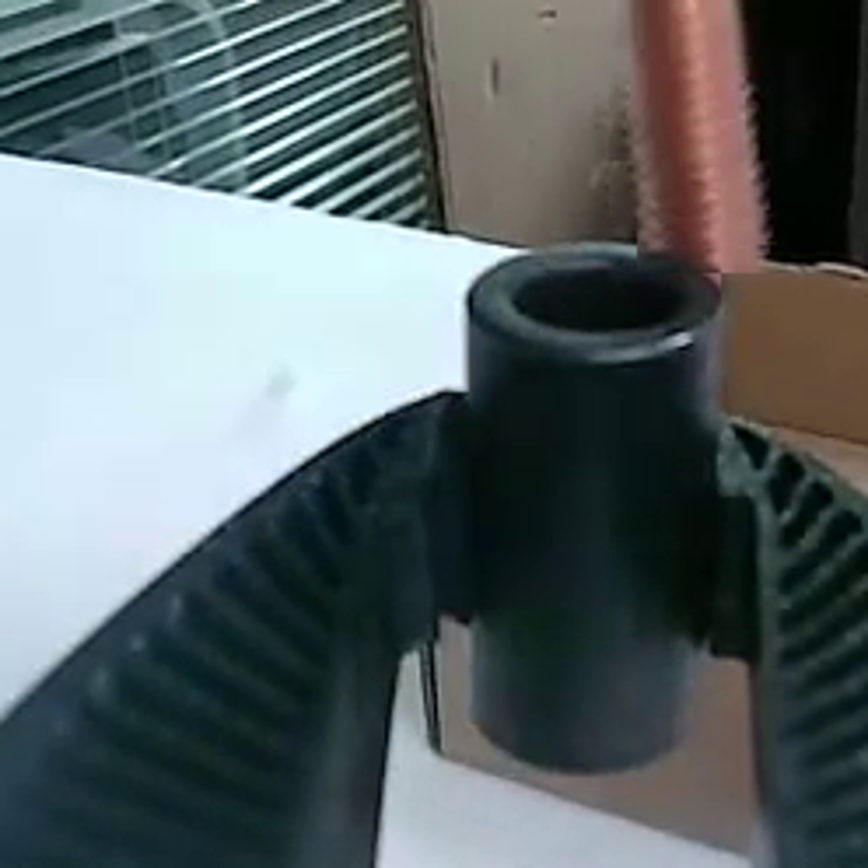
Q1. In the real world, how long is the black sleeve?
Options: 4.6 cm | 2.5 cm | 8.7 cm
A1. 4.6 cm

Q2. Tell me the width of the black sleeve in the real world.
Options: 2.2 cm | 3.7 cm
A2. 2.2 cm

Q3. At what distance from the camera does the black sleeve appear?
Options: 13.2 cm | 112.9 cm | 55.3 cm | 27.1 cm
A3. 13.2 cm

